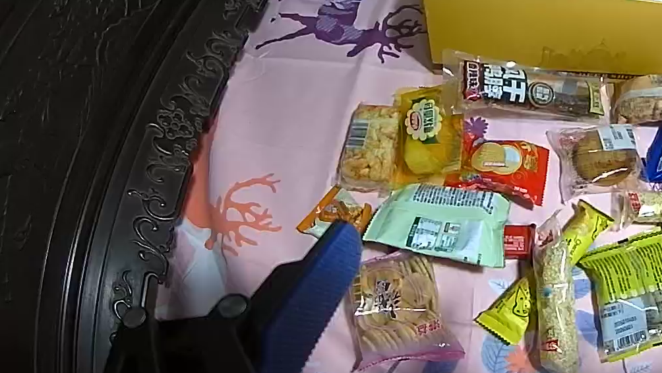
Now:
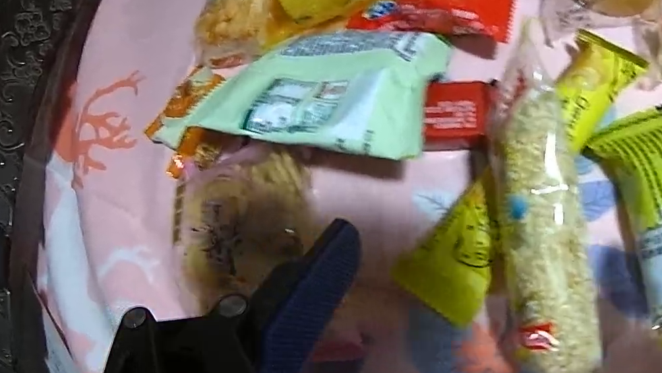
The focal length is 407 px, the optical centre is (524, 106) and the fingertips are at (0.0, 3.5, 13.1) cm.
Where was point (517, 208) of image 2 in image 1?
[547, 291]
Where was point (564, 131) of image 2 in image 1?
[569, 260]
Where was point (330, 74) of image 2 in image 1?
[449, 218]
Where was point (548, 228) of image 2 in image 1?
[559, 300]
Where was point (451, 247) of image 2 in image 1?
[511, 307]
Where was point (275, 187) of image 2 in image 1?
[418, 275]
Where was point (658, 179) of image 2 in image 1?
[611, 281]
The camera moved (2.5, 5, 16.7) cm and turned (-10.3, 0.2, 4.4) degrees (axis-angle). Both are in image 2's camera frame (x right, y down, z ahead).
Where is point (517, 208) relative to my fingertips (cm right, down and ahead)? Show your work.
Same point in image 1: (547, 291)
Lens distortion: too large to triangulate
Depth ≈ 12.5 cm
Right of the camera = (x - centre x) · depth / focal length = (517 - 524) · 12.5 / 407 = -0.2 cm
Down from the camera = (y - centre y) · depth / focal length = (208 - 106) · 12.5 / 407 = 3.1 cm
From the fingertips = (right, down, depth) - fingertips = (-0.2, 3.1, 12.5) - (0.0, 3.5, 13.1) = (-0.2, -0.4, -0.6) cm
Is that point where the fingertips would close? yes
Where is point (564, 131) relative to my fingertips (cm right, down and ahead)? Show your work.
Same point in image 1: (569, 260)
Lens distortion: too large to triangulate
Depth ≈ 13.3 cm
Right of the camera = (x - centre x) · depth / focal length = (564 - 524) · 13.3 / 407 = 1.3 cm
Down from the camera = (y - centre y) · depth / focal length = (131 - 106) · 13.3 / 407 = 0.8 cm
From the fingertips = (right, down, depth) - fingertips = (1.3, 0.8, 13.3) - (0.0, 3.5, 13.1) = (1.3, -2.7, 0.2) cm
Is that point where the fingertips would close? no
